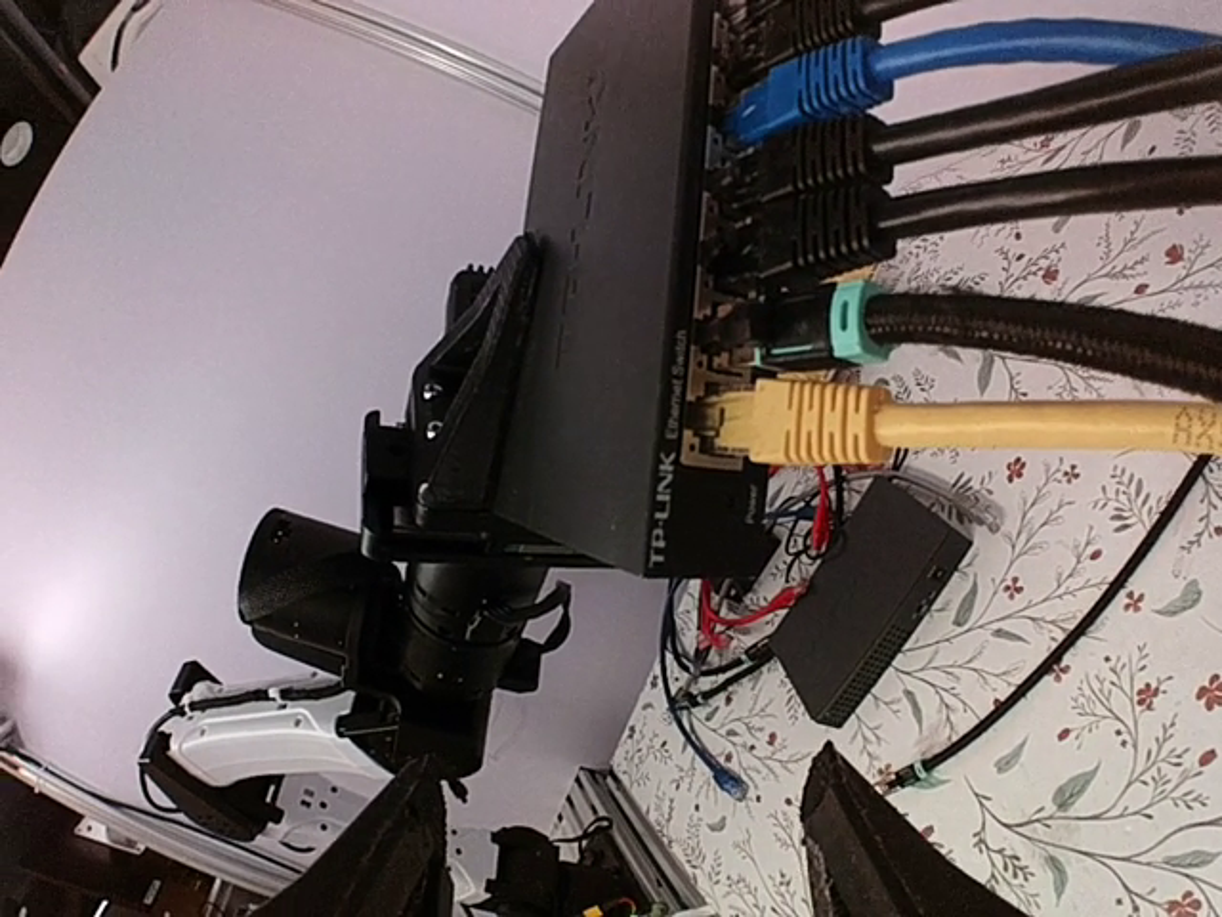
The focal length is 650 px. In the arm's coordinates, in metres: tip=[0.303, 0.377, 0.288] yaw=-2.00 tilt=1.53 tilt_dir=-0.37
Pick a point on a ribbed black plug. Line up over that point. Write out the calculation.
Ribbed black plug: pixel (825, 153)
Spot straight below the gripper: (1199, 851)
Error right in the image ≈ 0.092 m, after correcting for the viewing angle (in raw pixels, the point is left of the landing spot)
Error up in the image ≈ 0.048 m
Image right, in the arm's axes = (cos(yaw), sin(yaw)) = (cos(-2.00), sin(-2.00)) = (-0.416, -0.909)
Image up, in the arm's axes = (-sin(yaw), cos(yaw)) = (0.909, -0.416)
Move = error right × image right + error up × image up = 0.092 × (-0.416, -0.909) + 0.048 × (0.909, -0.416) = (0.005, -0.104) m
Target = tip + move = (0.303, 0.377) + (0.005, -0.104) = (0.308, 0.273) m
Distance to move = √(0.005² + (-0.104)²) = 0.104 m
Lined up before moving (within 0.02 m)? 0.104 ≥ 0.02, so no
